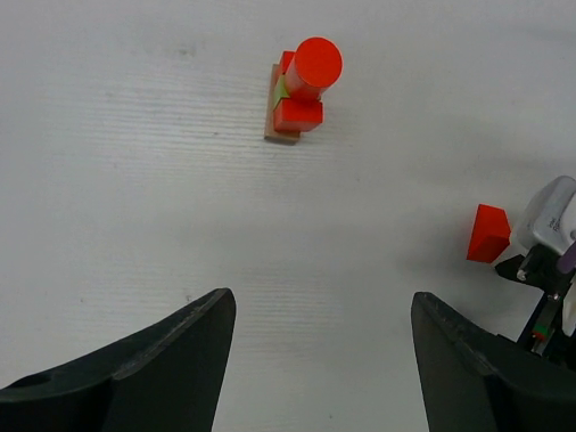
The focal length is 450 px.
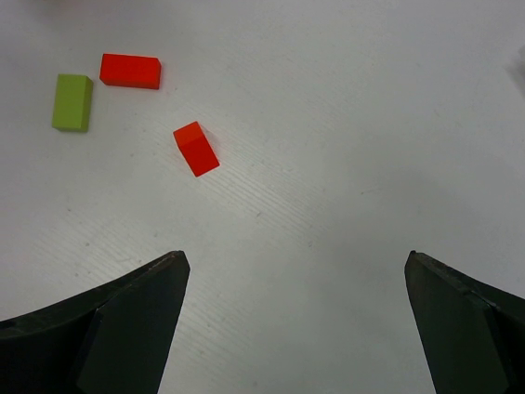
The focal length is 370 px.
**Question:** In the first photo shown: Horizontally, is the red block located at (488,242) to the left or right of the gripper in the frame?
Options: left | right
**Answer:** right

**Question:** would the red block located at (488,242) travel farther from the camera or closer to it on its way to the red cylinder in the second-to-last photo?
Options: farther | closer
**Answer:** closer

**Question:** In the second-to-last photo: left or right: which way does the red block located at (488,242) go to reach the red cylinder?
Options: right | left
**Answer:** left

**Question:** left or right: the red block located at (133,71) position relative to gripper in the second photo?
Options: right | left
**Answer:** left

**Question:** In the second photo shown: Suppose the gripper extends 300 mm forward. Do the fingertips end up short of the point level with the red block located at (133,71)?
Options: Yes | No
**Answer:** No

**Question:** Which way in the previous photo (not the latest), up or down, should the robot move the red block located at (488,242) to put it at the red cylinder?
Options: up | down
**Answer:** up

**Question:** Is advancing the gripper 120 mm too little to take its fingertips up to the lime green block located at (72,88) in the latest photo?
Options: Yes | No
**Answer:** Yes

